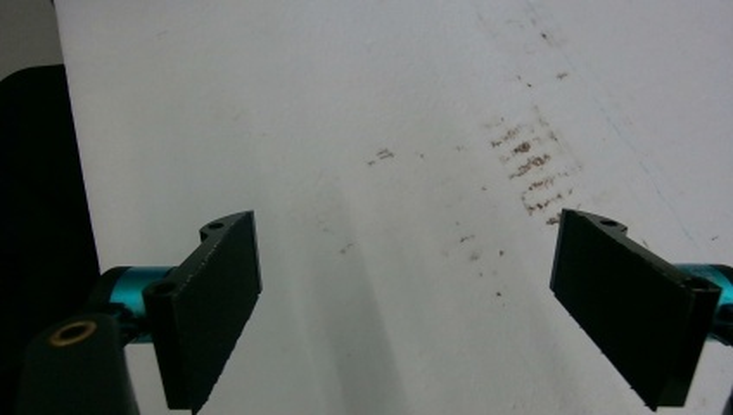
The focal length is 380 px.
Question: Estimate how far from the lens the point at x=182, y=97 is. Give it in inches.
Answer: 8.9 in.

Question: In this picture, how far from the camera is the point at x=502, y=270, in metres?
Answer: 0.197 m.

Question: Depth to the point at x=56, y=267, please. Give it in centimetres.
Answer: 29.3 cm.

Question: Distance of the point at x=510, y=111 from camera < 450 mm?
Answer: Yes.

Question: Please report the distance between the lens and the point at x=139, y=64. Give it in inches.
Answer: 9.2 in.

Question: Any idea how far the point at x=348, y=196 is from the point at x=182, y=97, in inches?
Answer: 4.7 in.

